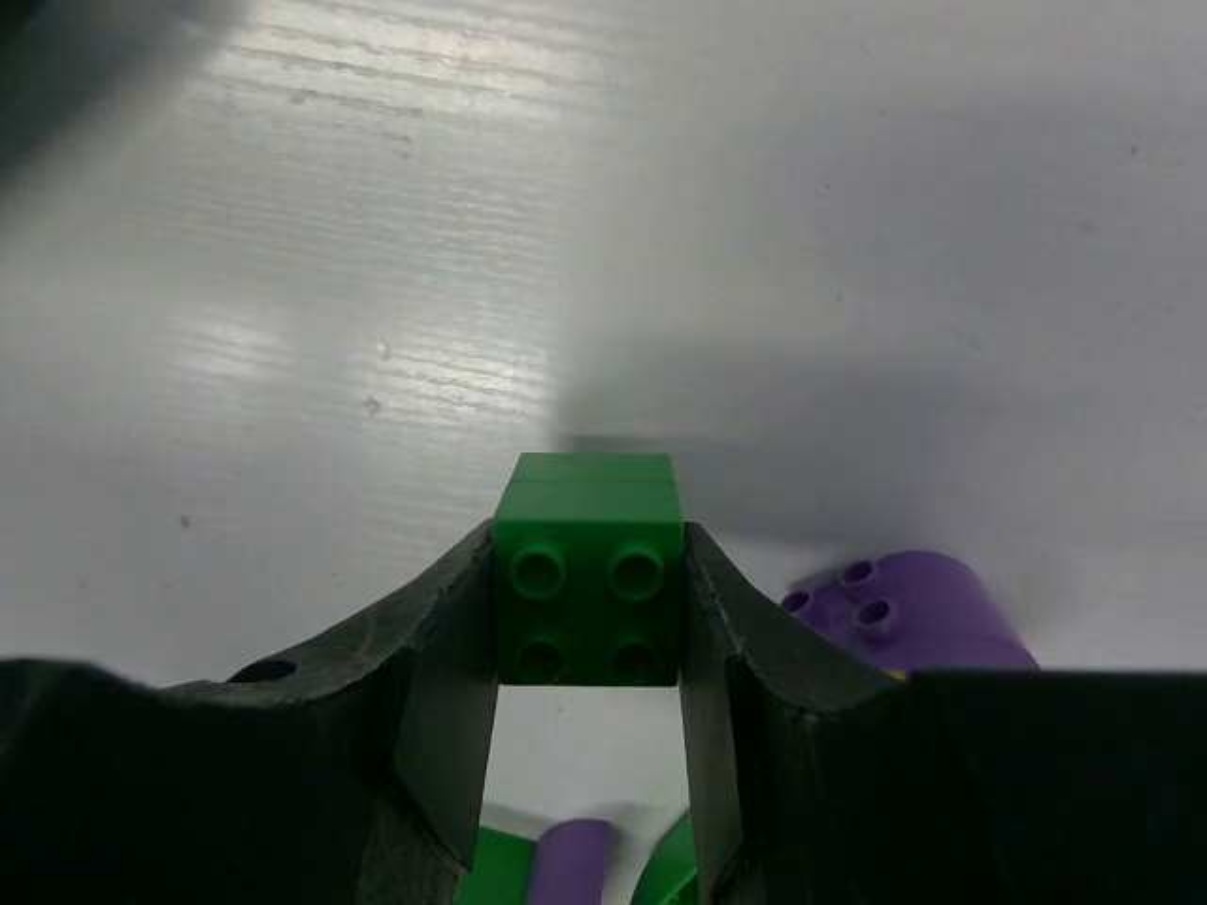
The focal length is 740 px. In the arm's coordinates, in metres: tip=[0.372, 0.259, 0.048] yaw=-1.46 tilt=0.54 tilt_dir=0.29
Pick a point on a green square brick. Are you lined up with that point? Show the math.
Green square brick: pixel (589, 585)
Going straight down, the gripper lands at: (591, 540)
Offset right in the image: about 0.003 m
Offset up in the image: about 0.002 m
Image right, in the arm's axes = (cos(yaw), sin(yaw)) = (cos(-1.46), sin(-1.46)) = (0.111, -0.994)
Image up, in the arm's axes = (-sin(yaw), cos(yaw)) = (0.994, 0.111)
Move = offset right * image right + offset up * image up = 0.003 * (0.111, -0.994) + 0.002 * (0.994, 0.111) = (0.002, -0.003) m
Goal = tip + move = (0.372, 0.259) + (0.002, -0.003) = (0.374, 0.256) m
Distance to move = sqrt(0.002^2 + (-0.003)^2) = 0.004 m
Lined up (within 0.02 m)? 0.004 < 0.02, so yes
